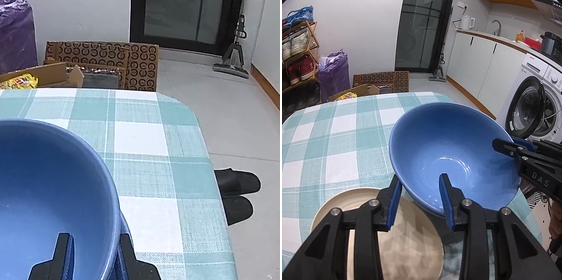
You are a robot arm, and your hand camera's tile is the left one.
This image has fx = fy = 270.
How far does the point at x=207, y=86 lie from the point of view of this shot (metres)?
1.622 metres.
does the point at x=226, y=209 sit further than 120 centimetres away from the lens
No.
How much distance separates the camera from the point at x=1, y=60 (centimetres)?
83.2 centimetres.
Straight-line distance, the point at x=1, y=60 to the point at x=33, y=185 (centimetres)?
83.3 centimetres.
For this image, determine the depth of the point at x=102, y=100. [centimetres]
47.4 centimetres.
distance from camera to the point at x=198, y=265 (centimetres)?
24.7 centimetres.
